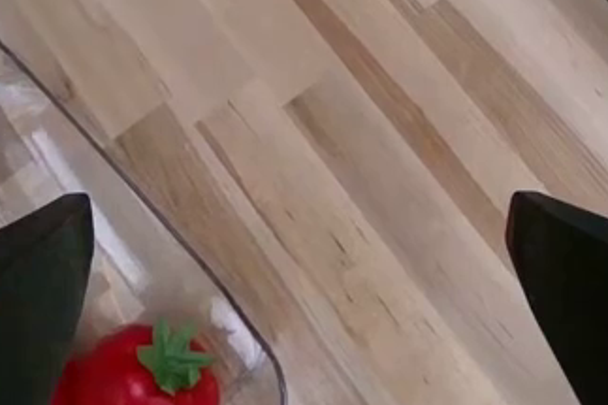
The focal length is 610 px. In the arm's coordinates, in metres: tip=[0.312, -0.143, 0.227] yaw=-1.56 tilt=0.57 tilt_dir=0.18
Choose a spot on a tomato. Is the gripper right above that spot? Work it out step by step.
Tomato: at (149, 398)
Going straight down, the gripper lands at: (318, 232)
Gap right in the image: about -0.076 m
Gap up in the image: about -0.074 m
Image right, in the arm's axes = (cos(yaw), sin(yaw)) = (cos(-1.56), sin(-1.56)) = (0.011, -1.000)
Image up, in the arm's axes = (-sin(yaw), cos(yaw)) = (1.000, 0.011)
Move = gap right * image right + gap up * image up = -0.076 * (0.011, -1.000) + (-0.074) * (1.000, 0.011) = (-0.075, 0.075) m
New position = tip + move = (0.312, -0.143) + (-0.075, 0.075) = (0.237, -0.068) m
Distance to move = sqrt((-0.075)^2 + 0.075^2) = 0.106 m
Lined up (within 0.02 m)? 0.106 >= 0.02, so no
